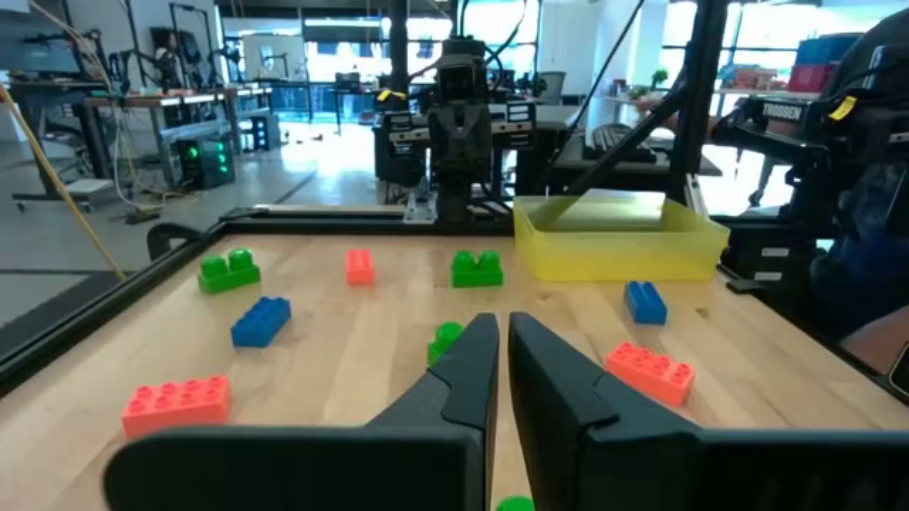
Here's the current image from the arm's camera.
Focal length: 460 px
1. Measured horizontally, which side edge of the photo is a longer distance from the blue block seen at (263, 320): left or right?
right
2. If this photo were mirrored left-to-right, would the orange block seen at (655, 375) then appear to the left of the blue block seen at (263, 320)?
yes
